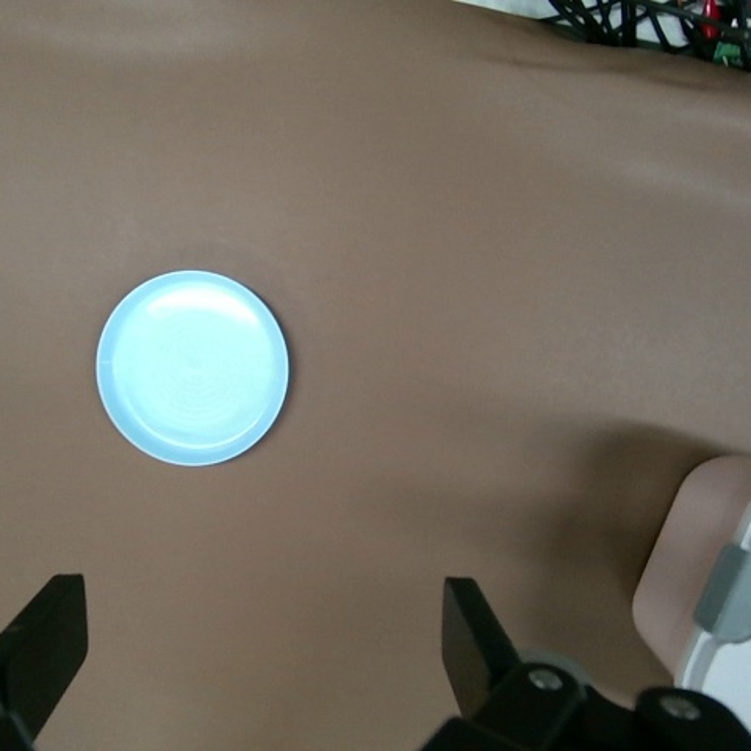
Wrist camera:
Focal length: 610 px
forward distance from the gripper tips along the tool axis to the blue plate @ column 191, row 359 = 16.7 inches
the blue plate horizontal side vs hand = Left
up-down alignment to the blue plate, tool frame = Up by 1.9 inches
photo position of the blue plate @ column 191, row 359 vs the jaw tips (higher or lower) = Higher
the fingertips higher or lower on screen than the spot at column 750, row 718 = Higher
